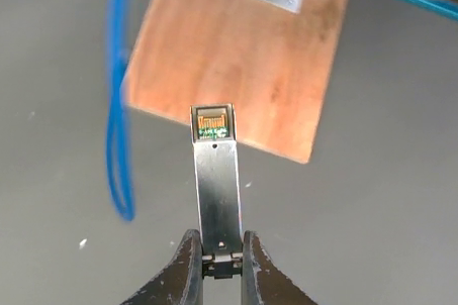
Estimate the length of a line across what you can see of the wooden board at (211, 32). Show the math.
True span ≈ 22.1 cm
Endpoints: (146, 11), (329, 71)
Apparent span = √((329 − 146)² + (71 − 11)²) = 193 px
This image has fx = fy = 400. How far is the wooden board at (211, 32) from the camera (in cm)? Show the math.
Depth = focal length × true span / apparent span = 400 × 22.1 / 193 = 45.8 cm
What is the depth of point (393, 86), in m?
0.504
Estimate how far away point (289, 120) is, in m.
0.458
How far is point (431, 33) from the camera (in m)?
0.526
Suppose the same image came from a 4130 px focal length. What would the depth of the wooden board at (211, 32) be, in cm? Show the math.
Depth = focal length × true span / apparent span = 4130 × 22.1 / 193 = 472.9 cm
